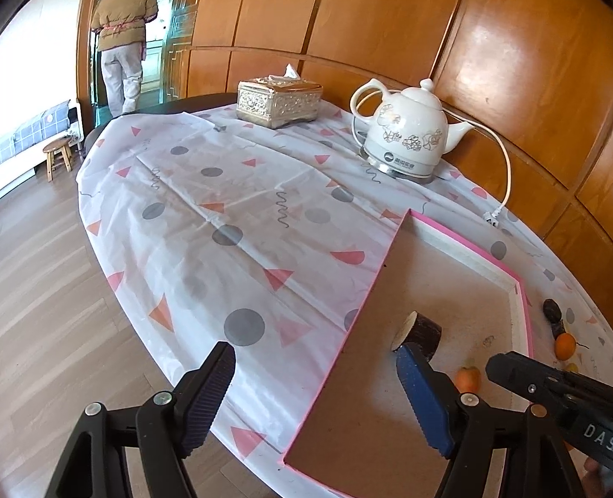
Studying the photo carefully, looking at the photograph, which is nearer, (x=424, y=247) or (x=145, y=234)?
(x=145, y=234)

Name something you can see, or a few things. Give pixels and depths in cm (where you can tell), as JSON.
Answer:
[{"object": "blue-checked sofa", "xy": [14, 144]}, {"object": "ornate silver-and-gold tissue box", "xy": [279, 101], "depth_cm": 48.3}, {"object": "tan padded jacket", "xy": [123, 33]}, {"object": "small wooden stool", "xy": [56, 145]}]

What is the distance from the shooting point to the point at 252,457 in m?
0.14

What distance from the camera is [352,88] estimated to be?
602 mm

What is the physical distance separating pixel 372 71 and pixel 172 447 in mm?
731

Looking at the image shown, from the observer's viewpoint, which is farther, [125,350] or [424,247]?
[125,350]

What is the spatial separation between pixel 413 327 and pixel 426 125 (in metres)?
0.37

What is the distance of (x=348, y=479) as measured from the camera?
0.12 metres

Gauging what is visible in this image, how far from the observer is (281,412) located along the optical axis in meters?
0.15

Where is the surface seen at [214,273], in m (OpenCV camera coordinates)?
(-0.080, 0.020, 0.219)

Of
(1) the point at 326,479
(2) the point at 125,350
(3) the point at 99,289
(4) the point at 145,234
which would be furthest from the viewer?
(3) the point at 99,289

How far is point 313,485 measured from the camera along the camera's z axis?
0.405ft

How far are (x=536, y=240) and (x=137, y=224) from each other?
70.4 centimetres

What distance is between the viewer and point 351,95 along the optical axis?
2.014 feet

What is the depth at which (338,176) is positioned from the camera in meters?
0.39

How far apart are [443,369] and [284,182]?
0.973 ft

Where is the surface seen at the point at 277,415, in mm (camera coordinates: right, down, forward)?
(-21, 112, 152)

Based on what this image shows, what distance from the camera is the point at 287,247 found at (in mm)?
261
